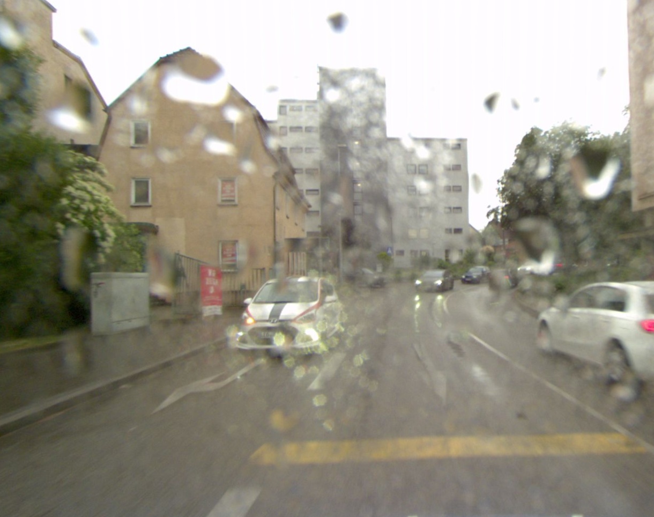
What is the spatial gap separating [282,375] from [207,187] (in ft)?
57.4

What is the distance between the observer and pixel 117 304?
13.0 metres

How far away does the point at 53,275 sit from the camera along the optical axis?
1381 cm

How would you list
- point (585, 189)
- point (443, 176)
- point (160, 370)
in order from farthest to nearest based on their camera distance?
point (443, 176)
point (585, 189)
point (160, 370)

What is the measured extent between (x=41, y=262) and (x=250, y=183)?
1224 centimetres

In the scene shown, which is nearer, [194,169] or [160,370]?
[160,370]

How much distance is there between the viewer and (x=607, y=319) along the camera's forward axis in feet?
20.7

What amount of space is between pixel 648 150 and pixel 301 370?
32.6 feet

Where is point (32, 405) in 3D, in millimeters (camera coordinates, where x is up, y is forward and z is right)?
(-1855, 6885, -3562)

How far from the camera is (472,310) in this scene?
19464mm

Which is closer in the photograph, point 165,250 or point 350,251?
point 165,250

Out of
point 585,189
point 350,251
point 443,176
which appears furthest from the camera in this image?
point 443,176

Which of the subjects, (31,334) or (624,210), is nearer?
(31,334)

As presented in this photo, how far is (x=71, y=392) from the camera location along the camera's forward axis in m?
7.49

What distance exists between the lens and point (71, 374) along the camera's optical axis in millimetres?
8811

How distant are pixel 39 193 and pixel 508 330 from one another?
11544 millimetres

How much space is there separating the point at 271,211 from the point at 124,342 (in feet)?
41.7

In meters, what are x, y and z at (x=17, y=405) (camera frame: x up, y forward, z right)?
(-1.84, 6.88, -3.72)

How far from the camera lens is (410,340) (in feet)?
38.2

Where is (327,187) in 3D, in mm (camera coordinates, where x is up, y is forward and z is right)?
(8861, 62248, 814)

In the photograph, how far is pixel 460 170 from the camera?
2425 inches

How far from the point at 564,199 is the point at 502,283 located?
7715 mm

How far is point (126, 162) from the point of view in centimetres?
2570
